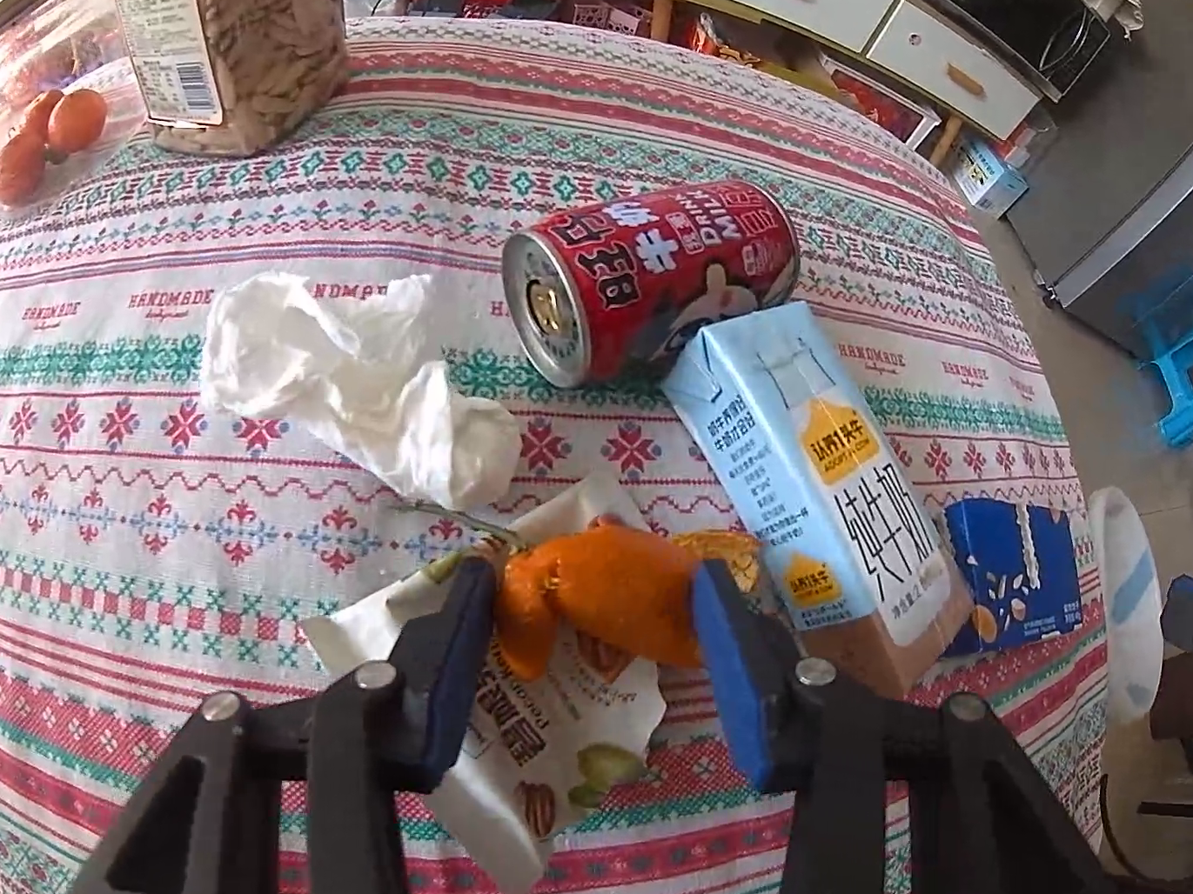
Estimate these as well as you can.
Input: If you nudge a selection box from the crumpled tissue to the snack wrapper on this image using arrow keys, do you press left or right?
(a) right
(b) left
Output: (a) right
Input: Moving the crumpled tissue away from the photo's centre by pulling: which side is the puller on, right or left?
(a) left
(b) right
Output: (a) left
